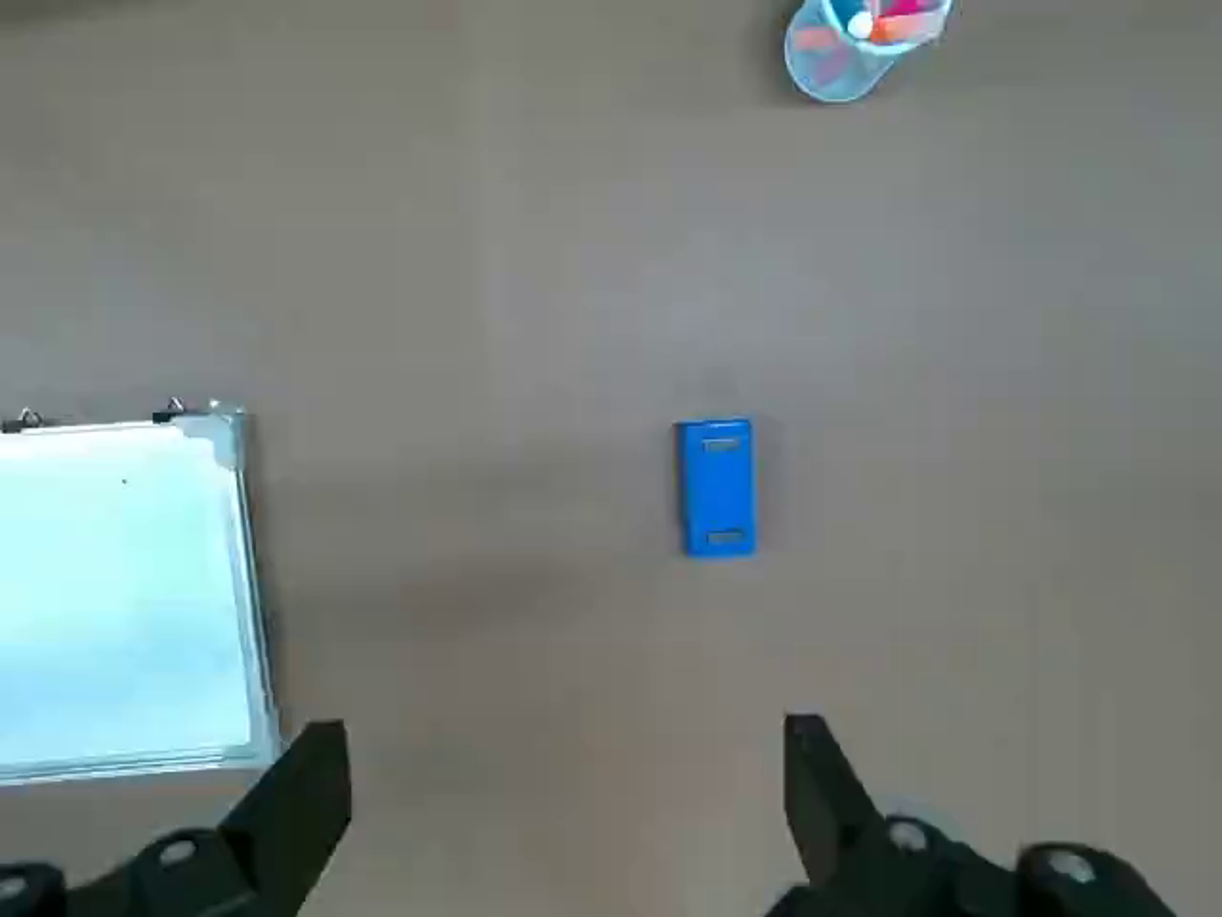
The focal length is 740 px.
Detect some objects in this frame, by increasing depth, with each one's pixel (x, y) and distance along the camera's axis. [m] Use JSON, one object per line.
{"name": "blue plastic box", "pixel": [715, 457], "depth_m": 0.573}
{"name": "whiteboard", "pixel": [132, 629], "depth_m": 0.601}

